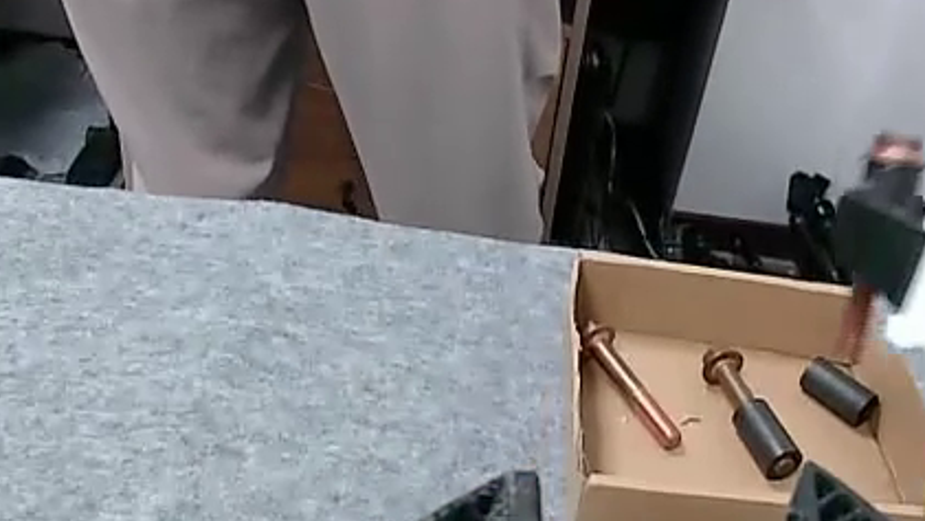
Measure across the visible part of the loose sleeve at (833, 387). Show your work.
True span ≈ 3.8 cm
Endpoints: (804, 367), (876, 418)
Apparent span = sqrt((876 - 804)^2 + (418 - 367)^2) = 88 px
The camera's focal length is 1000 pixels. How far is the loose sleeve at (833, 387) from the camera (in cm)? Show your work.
Depth = focal length * true span / apparent span = 1000 * 3.8 / 88 = 43.2 cm
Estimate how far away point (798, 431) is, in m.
0.435
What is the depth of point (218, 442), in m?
0.399
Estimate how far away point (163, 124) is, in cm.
67.8
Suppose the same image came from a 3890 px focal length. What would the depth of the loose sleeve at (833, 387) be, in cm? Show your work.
Depth = focal length * true span / apparent span = 3890 * 3.8 / 88 = 168.0 cm
